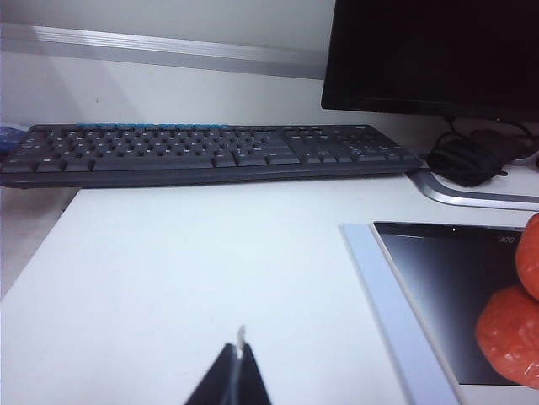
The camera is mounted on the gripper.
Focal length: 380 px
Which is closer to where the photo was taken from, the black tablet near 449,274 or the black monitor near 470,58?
The black tablet.

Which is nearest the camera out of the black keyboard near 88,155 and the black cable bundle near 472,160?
The black keyboard.

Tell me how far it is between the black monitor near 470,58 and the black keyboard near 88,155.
~39.5 centimetres.

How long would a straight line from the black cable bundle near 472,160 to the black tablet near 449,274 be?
~20.3 centimetres.

